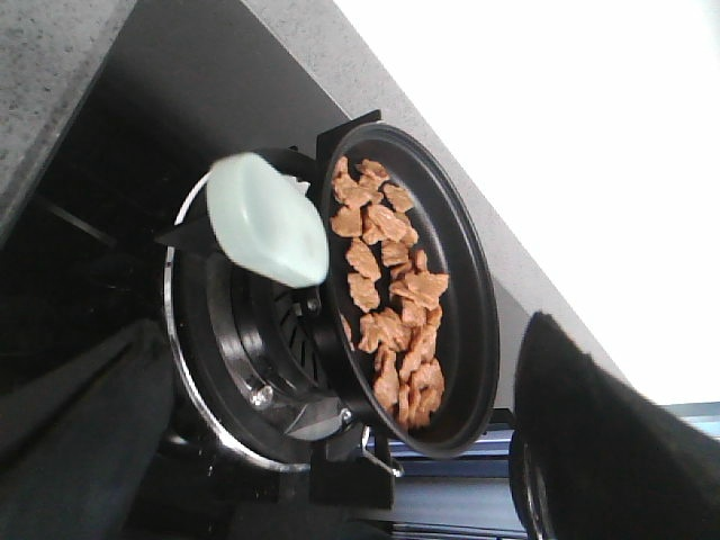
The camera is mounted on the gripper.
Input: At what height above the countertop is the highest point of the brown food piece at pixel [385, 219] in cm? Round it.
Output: ~8 cm
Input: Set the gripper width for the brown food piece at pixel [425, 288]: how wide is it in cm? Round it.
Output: ~2 cm
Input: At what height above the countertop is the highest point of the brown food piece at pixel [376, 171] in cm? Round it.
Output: ~7 cm
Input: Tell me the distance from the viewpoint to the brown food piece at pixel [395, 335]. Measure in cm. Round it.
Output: ~27 cm
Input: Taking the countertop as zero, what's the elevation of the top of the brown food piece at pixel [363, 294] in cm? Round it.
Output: ~7 cm
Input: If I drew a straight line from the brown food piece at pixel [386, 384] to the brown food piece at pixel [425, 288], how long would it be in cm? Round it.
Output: ~5 cm
